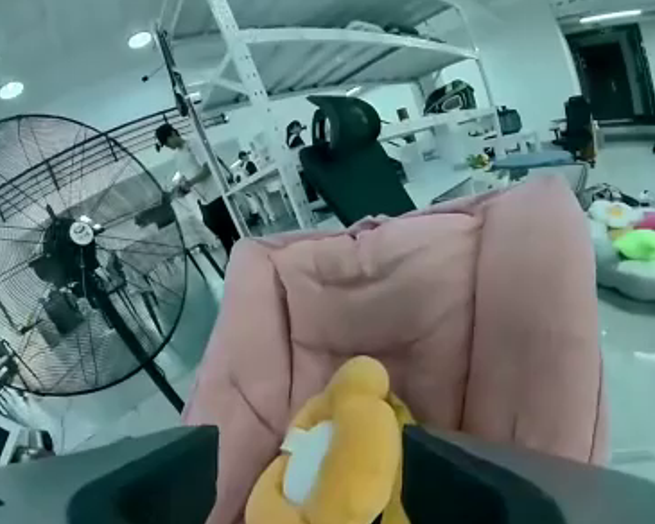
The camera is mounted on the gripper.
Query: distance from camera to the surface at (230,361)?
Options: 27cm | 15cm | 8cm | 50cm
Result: 50cm
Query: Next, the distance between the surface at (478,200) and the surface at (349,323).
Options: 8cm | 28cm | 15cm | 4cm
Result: 28cm
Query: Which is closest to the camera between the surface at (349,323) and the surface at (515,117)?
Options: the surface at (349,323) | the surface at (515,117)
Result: the surface at (349,323)
